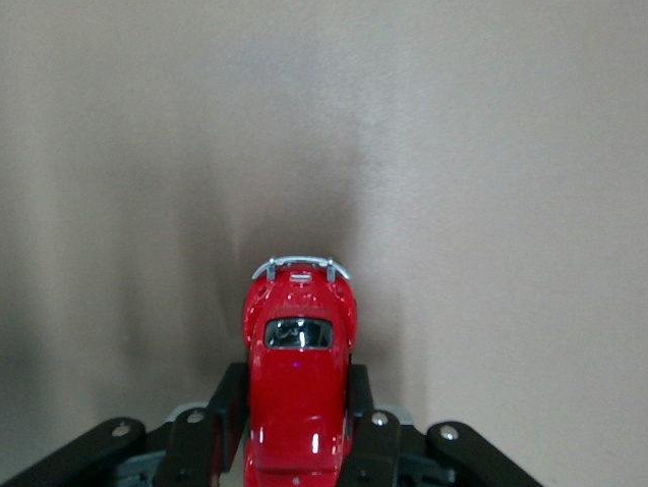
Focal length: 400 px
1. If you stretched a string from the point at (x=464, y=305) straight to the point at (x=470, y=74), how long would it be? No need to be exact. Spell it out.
One hundred one millimetres.
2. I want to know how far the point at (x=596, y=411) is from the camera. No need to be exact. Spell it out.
One hundred eighty-nine millimetres.
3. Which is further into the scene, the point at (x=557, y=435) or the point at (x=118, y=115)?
The point at (x=557, y=435).
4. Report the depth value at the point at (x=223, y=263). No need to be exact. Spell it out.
One hundred seventy-one millimetres.
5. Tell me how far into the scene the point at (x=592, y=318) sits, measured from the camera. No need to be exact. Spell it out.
One hundred eighty-three millimetres.
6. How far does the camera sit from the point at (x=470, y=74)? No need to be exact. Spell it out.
One hundred sixty-six millimetres.
